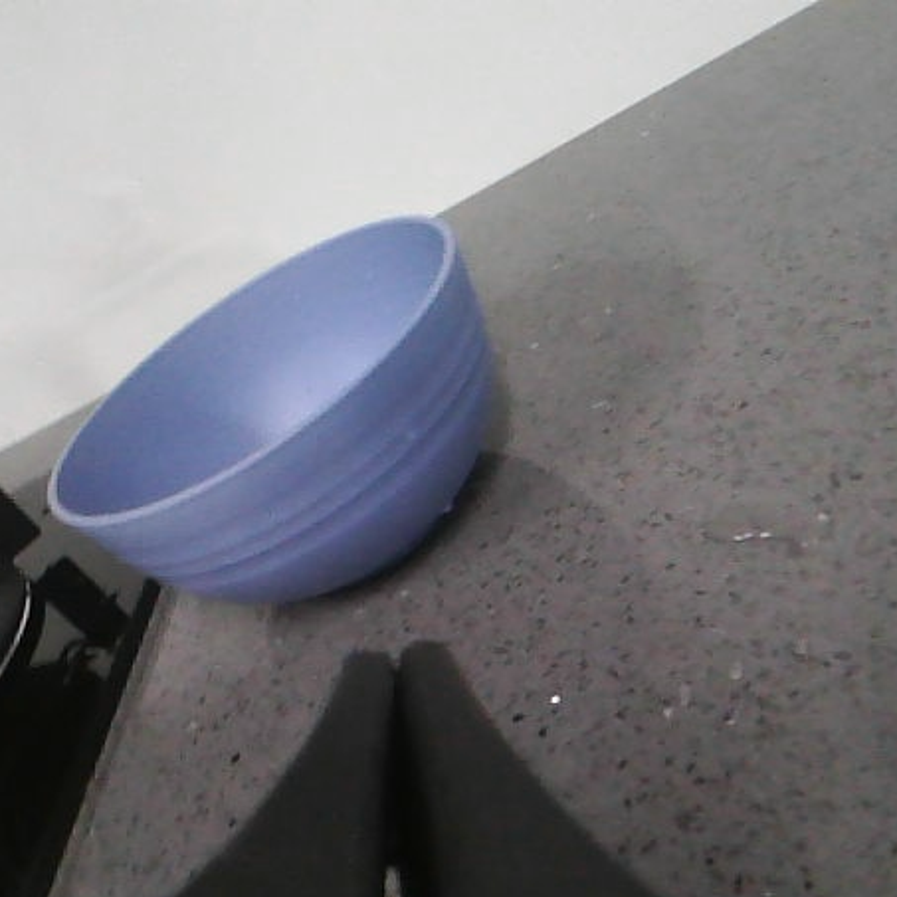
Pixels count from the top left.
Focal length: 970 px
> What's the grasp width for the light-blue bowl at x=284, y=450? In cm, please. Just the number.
11.9
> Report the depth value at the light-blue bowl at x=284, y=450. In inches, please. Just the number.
9.1
